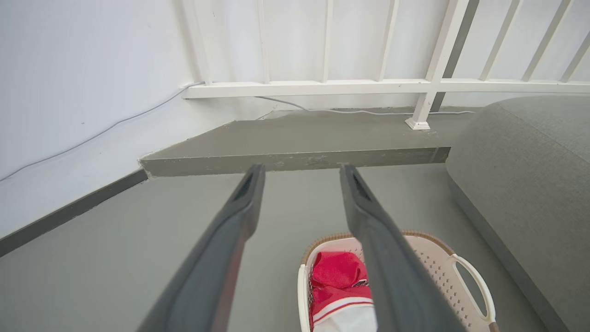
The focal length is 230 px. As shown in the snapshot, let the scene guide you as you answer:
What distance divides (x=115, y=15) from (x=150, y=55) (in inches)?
4.57

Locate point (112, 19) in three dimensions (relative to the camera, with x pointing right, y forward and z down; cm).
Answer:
(-44.7, 52.6, -34.0)

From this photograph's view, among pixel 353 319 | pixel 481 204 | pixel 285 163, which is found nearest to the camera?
pixel 353 319

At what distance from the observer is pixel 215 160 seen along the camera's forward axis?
751 millimetres

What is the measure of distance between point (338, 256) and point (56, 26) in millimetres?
775

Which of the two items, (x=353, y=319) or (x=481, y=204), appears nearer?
(x=353, y=319)

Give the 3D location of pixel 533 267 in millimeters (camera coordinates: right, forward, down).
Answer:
(441, 389, 203)

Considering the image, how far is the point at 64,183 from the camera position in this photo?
59.3cm

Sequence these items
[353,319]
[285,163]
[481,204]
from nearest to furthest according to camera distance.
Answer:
[353,319] → [481,204] → [285,163]

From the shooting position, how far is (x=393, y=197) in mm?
695

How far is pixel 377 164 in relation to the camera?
0.807 m

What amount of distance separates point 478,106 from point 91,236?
159.4 centimetres

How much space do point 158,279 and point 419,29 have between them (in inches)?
47.98

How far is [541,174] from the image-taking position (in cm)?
38.2

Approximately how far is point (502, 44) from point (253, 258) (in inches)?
40.85

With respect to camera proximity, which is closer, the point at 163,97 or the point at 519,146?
the point at 519,146

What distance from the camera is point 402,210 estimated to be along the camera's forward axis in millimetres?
654

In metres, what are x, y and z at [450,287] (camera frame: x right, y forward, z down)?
(0.283, 0.398, 0.236)

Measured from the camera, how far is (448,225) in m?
0.610

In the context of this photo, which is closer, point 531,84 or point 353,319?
point 353,319

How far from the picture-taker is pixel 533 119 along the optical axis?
430 millimetres

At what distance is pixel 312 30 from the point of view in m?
0.884

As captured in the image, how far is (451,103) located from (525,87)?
0.274 meters
